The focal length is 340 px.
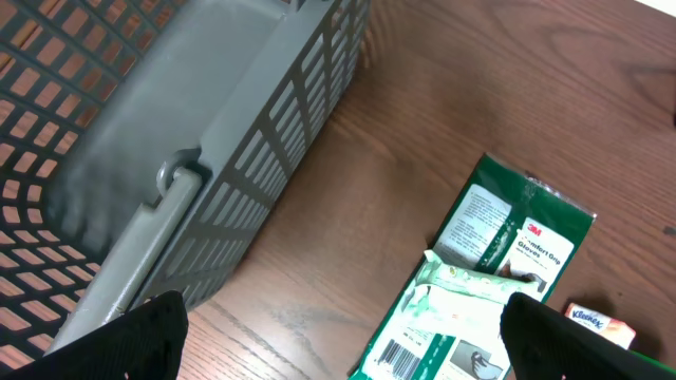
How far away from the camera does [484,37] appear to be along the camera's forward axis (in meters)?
0.445

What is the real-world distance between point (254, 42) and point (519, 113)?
13.39 inches

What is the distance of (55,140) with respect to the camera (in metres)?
0.363

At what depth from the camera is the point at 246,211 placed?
0.858 feet

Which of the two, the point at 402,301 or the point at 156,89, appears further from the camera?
the point at 156,89

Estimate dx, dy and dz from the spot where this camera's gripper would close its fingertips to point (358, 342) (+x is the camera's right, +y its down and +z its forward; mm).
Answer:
(20, 133, 279)

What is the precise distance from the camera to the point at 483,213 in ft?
1.266

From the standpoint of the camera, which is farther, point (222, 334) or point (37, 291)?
point (222, 334)

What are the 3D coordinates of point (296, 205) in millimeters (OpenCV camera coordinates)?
(-53, 17, 405)

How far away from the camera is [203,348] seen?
377 mm

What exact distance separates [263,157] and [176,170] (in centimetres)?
9.3

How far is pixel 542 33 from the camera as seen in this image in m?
0.445

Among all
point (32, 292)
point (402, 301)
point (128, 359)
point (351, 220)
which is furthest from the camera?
point (351, 220)

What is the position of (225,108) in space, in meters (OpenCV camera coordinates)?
(-0.048, -0.034, 0.141)

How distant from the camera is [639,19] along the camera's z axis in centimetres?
44.7

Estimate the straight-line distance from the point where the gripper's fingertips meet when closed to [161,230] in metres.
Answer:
0.081

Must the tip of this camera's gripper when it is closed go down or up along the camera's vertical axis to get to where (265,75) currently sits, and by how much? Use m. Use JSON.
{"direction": "up", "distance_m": 0.082}

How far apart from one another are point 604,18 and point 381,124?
0.333 metres

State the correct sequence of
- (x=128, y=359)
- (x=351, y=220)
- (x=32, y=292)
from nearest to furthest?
(x=128, y=359), (x=32, y=292), (x=351, y=220)

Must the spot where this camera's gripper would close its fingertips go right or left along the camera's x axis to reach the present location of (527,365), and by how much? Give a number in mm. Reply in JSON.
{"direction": "right", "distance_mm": 47}

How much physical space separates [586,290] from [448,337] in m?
0.168

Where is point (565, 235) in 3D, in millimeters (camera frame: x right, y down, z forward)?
(251, 51, 380)

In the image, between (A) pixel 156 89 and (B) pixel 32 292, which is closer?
(B) pixel 32 292

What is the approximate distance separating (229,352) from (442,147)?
13.34 inches

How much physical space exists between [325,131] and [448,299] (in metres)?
0.235

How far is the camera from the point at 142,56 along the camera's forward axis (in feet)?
1.329

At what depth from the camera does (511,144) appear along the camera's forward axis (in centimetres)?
41.5
